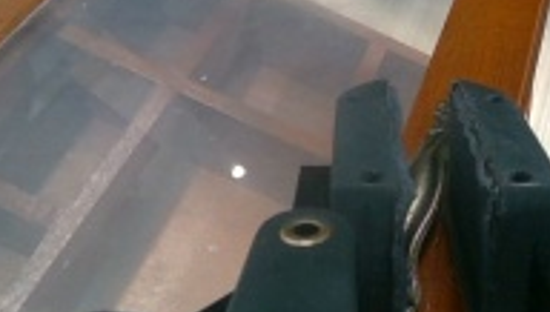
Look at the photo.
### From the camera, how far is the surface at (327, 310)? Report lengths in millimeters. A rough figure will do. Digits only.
61

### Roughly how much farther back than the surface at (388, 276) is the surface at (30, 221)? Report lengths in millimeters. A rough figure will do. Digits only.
116

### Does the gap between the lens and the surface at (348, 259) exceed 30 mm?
yep

